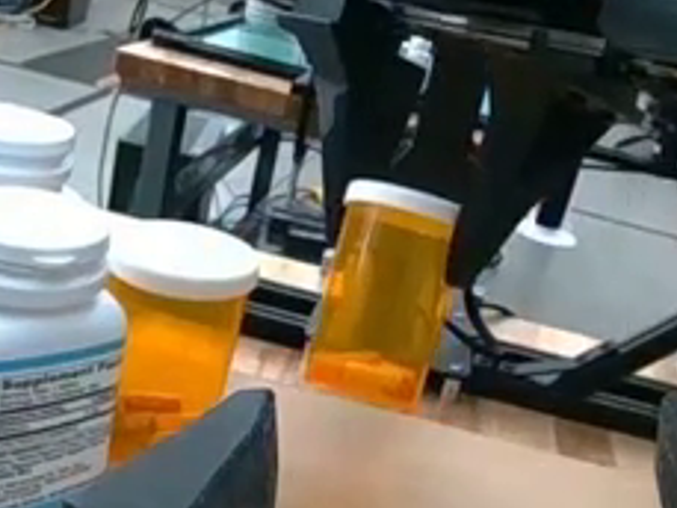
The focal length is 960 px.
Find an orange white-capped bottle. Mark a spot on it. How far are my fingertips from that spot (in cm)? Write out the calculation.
Where the fingertips would meet: pixel (487, 440), depth: about 11.0 cm
Orange white-capped bottle: pixel (388, 290), depth: about 30.5 cm
Forward = object depth - fingertip depth = 30.5 - 11.0 = 19.5 cm
Right of the fingertips: about -1.3 cm
Down from the fingertips: about -1.3 cm
Distance = sqrt(forward^2 + right^2 + down^2) = sqrt(19.5^2 + (-1.3)^2 + (-1.3)^2) = 19.6 cm
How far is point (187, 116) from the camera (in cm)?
184.1
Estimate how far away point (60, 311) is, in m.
0.232
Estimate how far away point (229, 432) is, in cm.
9.1
